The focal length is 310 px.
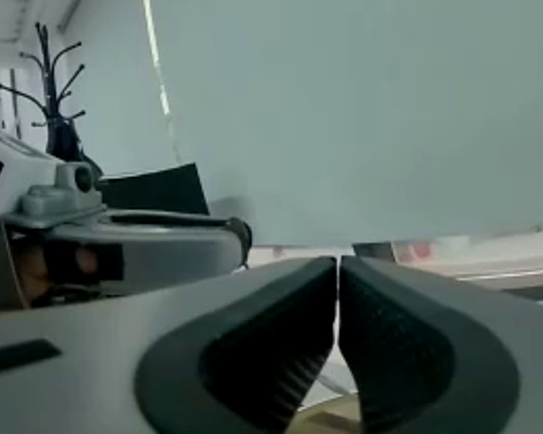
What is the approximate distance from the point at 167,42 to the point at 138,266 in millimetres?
1418

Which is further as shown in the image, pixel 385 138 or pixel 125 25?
pixel 125 25

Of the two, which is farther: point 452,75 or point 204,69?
point 204,69

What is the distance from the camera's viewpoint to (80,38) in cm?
211.2

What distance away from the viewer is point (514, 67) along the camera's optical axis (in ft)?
1.607

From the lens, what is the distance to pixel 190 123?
1.330 metres

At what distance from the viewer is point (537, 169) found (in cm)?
54.6

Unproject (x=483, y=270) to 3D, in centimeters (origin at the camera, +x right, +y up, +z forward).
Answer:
(67.0, -21.9, 91.9)

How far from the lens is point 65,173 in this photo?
0.208 meters

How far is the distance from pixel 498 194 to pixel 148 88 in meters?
1.578

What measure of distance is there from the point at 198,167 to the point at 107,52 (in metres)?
1.154

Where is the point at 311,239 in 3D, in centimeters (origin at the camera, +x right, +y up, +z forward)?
(12.9, -7.8, 108.1)

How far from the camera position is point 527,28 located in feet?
1.428

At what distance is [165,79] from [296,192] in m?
0.853

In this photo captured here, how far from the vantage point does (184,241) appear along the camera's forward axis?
0.178m

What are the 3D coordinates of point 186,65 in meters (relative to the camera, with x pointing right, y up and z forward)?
(-0.384, 0.608, 1.231)

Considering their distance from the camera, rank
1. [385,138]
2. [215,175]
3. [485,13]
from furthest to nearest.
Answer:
[215,175], [385,138], [485,13]

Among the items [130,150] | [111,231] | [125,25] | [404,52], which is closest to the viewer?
[111,231]

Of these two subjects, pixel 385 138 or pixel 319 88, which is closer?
pixel 385 138

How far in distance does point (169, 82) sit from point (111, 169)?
42.35 inches

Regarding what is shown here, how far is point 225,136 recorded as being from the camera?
1.191 meters

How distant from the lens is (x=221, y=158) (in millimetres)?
1253

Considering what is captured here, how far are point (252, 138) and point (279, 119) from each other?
0.487 ft
